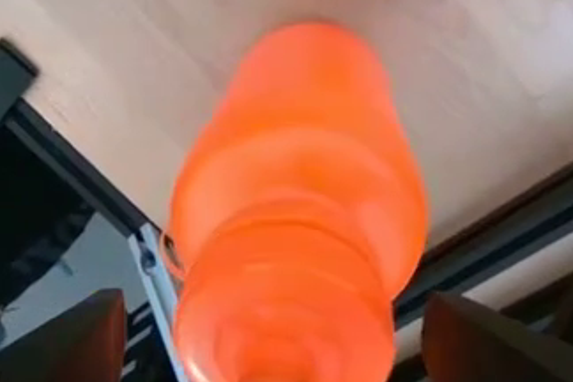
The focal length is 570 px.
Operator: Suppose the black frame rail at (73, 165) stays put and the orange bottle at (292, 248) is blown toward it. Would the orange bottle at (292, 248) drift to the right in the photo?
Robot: No
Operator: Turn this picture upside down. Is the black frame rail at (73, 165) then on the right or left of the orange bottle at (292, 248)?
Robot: Right
